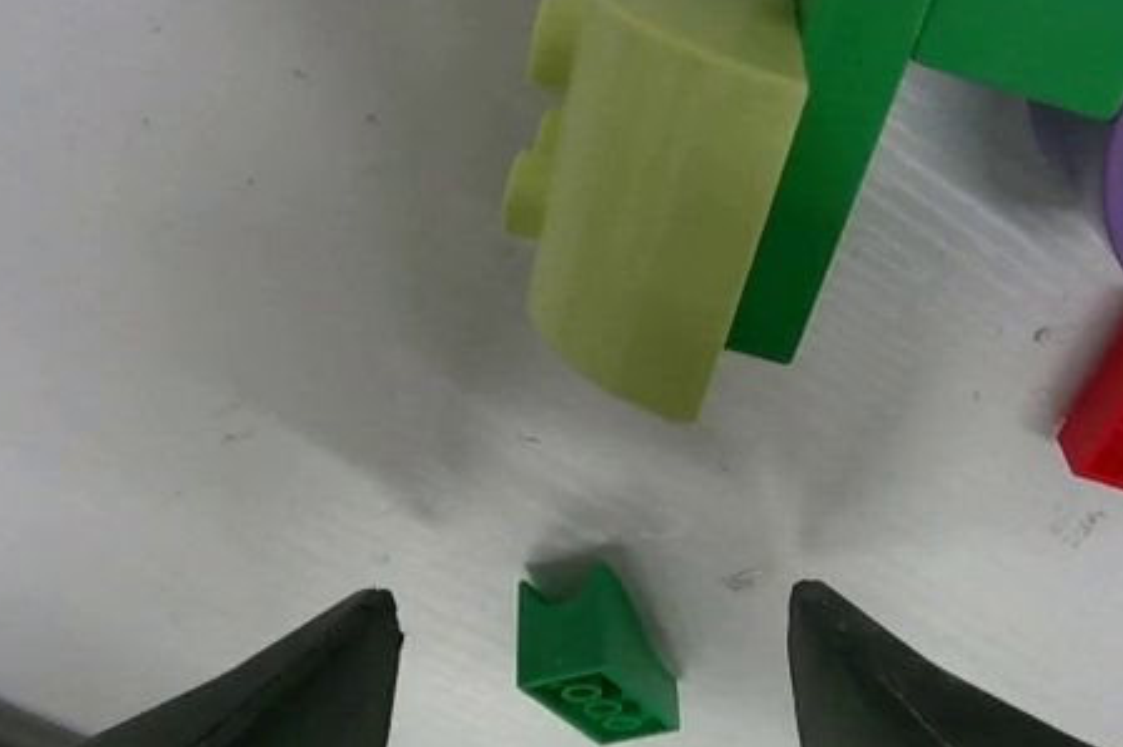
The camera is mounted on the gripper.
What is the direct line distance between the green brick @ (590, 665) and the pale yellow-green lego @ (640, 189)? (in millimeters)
About 91 millimeters.

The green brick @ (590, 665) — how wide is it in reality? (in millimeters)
About 23 millimeters.

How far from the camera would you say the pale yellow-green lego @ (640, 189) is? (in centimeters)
About 8.1 centimeters.

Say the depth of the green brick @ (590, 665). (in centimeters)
About 15.5 centimeters.

